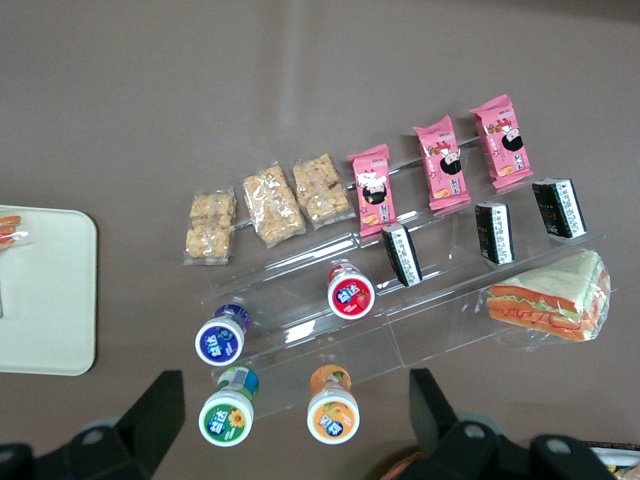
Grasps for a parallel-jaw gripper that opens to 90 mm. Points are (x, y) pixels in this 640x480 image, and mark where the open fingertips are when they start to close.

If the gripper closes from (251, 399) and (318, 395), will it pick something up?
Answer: No

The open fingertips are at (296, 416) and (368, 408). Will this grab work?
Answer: Yes

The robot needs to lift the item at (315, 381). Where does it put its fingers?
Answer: [[298, 407], [364, 401]]

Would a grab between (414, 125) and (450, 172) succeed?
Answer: No

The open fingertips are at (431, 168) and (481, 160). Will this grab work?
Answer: No

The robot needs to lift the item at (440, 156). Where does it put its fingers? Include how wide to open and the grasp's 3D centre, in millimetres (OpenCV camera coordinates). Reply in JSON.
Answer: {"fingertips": [[413, 179], [463, 170]], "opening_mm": 76, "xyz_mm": [169, -97, 570]}

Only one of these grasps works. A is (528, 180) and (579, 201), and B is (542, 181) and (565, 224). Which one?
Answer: A

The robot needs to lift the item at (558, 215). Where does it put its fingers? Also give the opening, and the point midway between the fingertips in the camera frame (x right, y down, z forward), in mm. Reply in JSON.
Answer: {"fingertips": [[521, 191], [583, 204]], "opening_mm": 88, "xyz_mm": [304, -57, 509]}

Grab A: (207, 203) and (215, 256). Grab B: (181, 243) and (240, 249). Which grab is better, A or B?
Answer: B

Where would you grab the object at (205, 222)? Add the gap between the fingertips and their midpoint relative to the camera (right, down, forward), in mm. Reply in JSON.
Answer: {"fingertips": [[183, 226], [240, 227]], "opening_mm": 86, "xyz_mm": [-170, -20, 582]}

